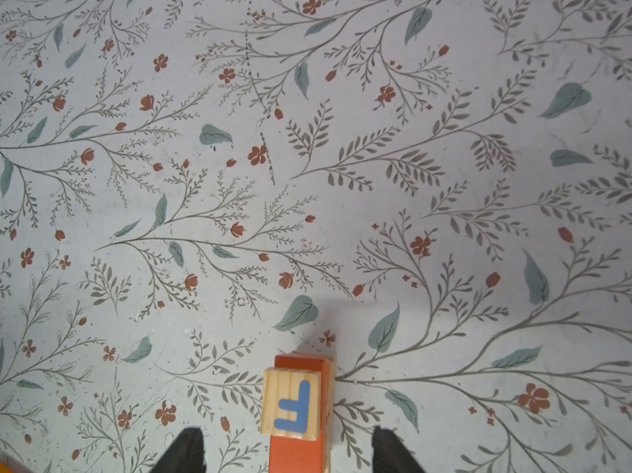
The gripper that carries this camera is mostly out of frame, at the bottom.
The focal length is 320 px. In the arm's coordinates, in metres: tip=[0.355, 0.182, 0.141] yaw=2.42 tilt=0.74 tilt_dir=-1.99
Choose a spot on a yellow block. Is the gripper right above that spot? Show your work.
Yellow block: at (282, 379)
Going straight down, the gripper lands at: (318, 408)
Error right in the image: about -0.018 m
Error up in the image: about 0.012 m
Image right, in the arm's axes = (cos(yaw), sin(yaw)) = (cos(2.42), sin(2.42)) = (-0.751, 0.661)
Image up, in the arm's axes = (-sin(yaw), cos(yaw)) = (-0.661, -0.751)
Move = error right * image right + error up * image up = -0.018 * (-0.751, 0.661) + 0.012 * (-0.661, -0.751) = (0.006, -0.021) m
New position = tip + move = (0.355, 0.182) + (0.006, -0.021) = (0.361, 0.161) m
Distance to move = sqrt(0.006^2 + (-0.021)^2) = 0.022 m
Lined up (within 0.02 m)? 0.022 >= 0.02, so no
